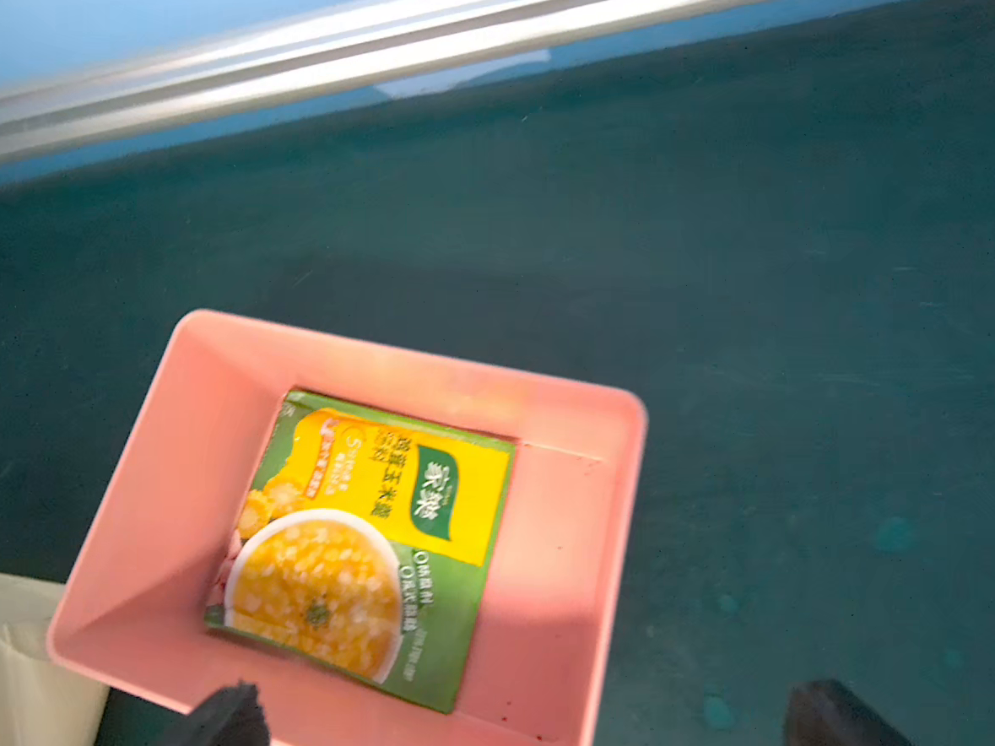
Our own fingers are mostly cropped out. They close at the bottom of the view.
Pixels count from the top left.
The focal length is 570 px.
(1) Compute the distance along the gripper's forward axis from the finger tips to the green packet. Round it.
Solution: About 19 centimetres
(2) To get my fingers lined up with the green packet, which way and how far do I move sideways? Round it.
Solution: Left 8 centimetres
